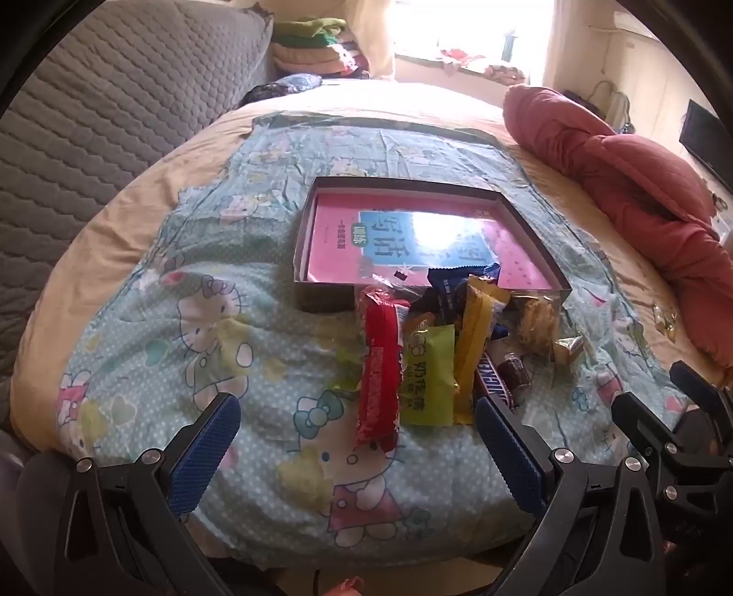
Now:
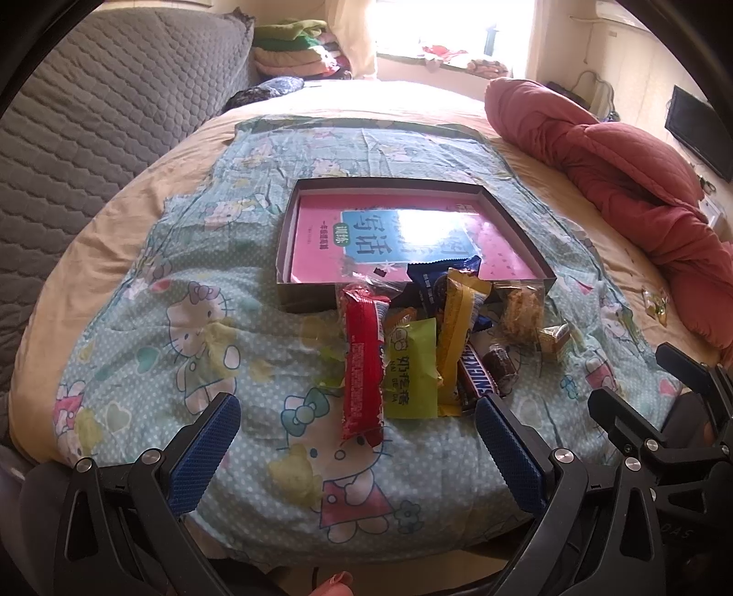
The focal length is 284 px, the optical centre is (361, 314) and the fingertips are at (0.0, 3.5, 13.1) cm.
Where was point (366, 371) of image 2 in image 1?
[384, 376]
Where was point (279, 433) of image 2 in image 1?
[290, 435]
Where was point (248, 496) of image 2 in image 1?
[256, 497]
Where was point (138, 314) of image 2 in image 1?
[148, 306]
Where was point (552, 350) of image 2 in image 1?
[566, 361]
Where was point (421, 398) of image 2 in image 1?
[437, 405]
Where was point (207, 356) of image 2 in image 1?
[219, 353]
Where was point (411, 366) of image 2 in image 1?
[428, 372]
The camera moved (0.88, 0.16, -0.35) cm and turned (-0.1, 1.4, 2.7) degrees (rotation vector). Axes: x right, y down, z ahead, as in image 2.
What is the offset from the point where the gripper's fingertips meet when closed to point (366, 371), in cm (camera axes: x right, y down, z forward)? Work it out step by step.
In image 1: (384, 376)
Lens distortion: small
With the camera's turn undone = (384, 376) rotated by (0.1, -1.4, -2.7) degrees = (380, 374)
Parallax in x = 380 − 366 = 14 px
Pixels from centre = 380 − 361 = 19 px
Depth = (focal length × move right − pixels from centre × move ahead) / parallax = (284 × 0.88 − 19 × (-0.35)) / 14 = (249.92 − (-6.65)) / 14 = 256.57 / 14 = 18.3 cm
Right of the camera = (x − centre x) × depth / focal length = (366 − 361) × 18.3 / 284 = 0.3 cm
Down from the camera = (y − centre y) × depth / focal length = (371 − 314) × 18.3 / 284 = 3.7 cm
From the fingertips = (right, down, depth) − fingertips = (0.3, 3.7, 18.3) − (0.0, 3.5, 13.1) = (0.3, 0.2, 5.2) cm
Is that point where the fingertips would close? no
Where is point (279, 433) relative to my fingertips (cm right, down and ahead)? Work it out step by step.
In image 1: (290, 435)
Lens distortion: small
With the camera's turn undone = (290, 435) rotated by (0.1, -1.4, -2.7) degrees = (288, 439)
Parallax in x = 288 − 279 = 9 px, too small to triangulate
Estimated depth ≈ 18.2 cm
Right of the camera ≈ -5.8 cm
Down from the camera ≈ 8.4 cm
From the fingertips = (right, down, depth) − fingertips = (-5.8, 8.4, 18.2) − (0.0, 3.5, 13.1) = (-5.8, 4.9, 5.1) cm
Is that point where the fingertips would close? no
